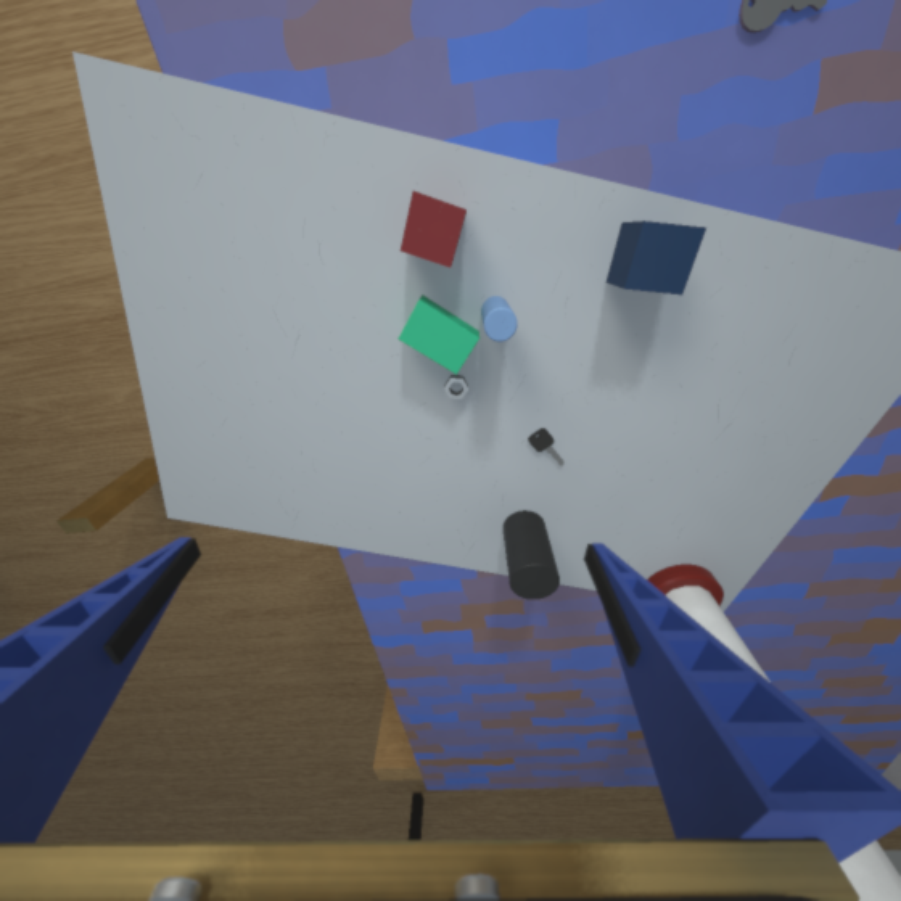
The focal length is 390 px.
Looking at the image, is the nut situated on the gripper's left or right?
right
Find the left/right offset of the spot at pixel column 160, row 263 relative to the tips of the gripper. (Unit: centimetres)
22.0 to the left
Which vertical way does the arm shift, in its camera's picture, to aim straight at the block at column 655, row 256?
up
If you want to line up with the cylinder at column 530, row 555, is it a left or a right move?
right
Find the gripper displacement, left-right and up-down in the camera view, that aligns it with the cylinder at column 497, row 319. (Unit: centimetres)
5.1 to the right / 1.8 up
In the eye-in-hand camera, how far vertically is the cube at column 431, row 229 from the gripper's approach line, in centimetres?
7.3 up
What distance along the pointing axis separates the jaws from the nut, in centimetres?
26.1
